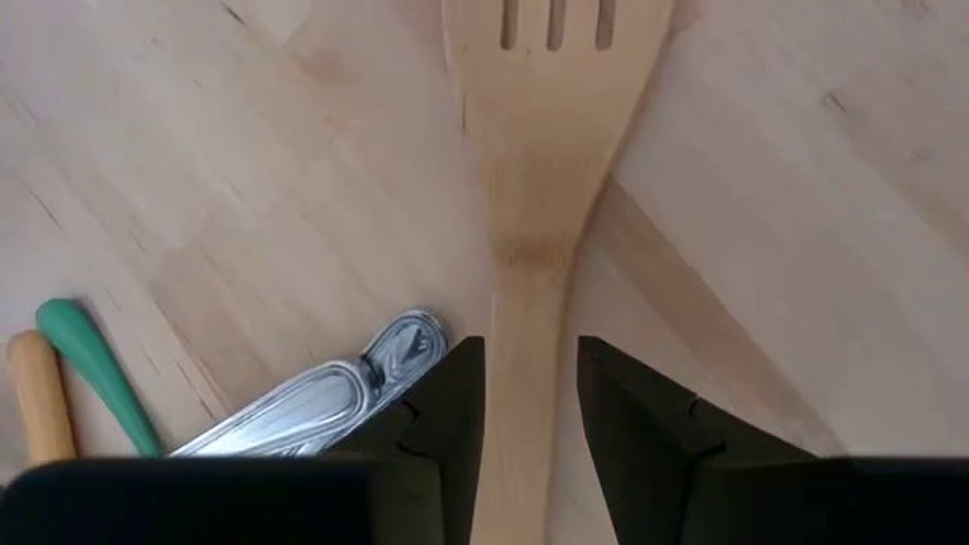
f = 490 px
The lateral and vertical move bringing the gripper in line with the pale wooden slotted spatula seen at (547, 152) is 5 mm to the right and 43 mm up.
